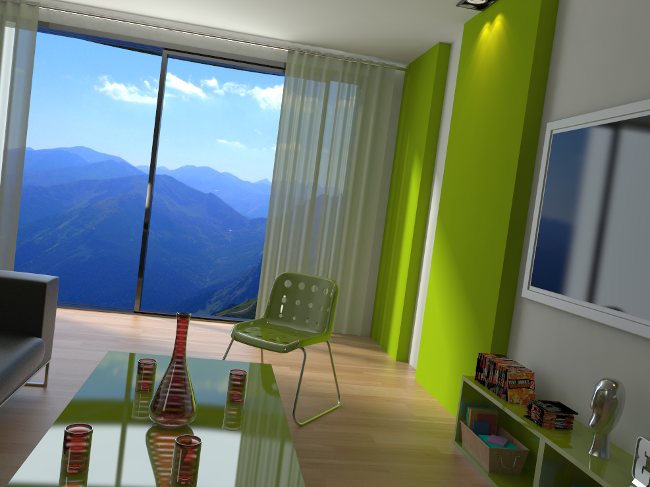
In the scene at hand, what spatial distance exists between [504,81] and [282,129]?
2.36 metres

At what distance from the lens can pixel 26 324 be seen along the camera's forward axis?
300 cm

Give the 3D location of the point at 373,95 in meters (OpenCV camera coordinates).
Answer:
(0.45, -1.39, 5.45)

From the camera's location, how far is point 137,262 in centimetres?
1126

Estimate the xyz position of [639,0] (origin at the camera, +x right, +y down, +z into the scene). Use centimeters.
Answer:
(136, -105, 253)

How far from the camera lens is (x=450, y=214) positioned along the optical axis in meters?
4.07

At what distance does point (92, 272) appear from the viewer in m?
11.0

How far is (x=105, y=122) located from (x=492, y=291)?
938 cm

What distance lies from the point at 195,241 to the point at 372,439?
890 centimetres

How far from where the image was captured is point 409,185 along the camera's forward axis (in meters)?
5.04

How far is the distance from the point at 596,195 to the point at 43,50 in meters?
10.2

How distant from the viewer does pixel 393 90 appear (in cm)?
560

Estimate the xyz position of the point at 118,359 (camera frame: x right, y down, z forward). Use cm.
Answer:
(-97, 55, 275)

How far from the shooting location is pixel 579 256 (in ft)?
8.80

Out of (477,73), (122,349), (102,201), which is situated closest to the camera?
(477,73)

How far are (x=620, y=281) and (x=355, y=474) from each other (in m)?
1.41

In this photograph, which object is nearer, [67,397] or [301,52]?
[67,397]

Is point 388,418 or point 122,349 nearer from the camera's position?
point 388,418

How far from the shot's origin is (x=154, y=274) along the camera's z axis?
11.4 meters

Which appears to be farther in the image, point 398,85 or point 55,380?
point 398,85

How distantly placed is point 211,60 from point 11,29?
166 cm

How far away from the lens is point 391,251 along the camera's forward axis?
536cm

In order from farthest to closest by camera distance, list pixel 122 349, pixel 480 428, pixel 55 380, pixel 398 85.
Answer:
pixel 398 85 → pixel 122 349 → pixel 55 380 → pixel 480 428
